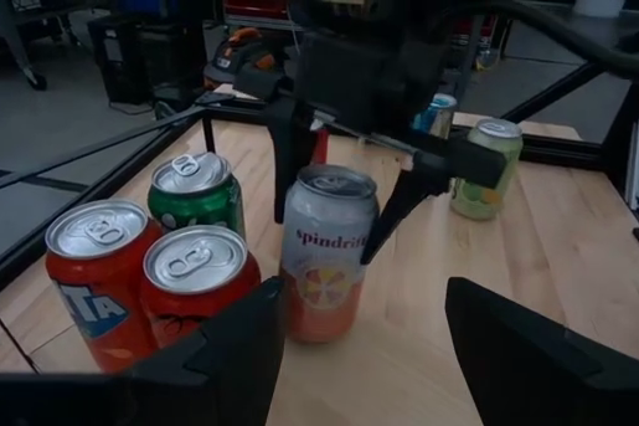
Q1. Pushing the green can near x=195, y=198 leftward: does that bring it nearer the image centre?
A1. no

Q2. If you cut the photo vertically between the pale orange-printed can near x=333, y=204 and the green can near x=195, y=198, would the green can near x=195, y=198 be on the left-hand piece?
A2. yes

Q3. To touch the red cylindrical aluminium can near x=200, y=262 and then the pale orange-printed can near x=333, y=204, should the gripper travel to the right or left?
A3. right

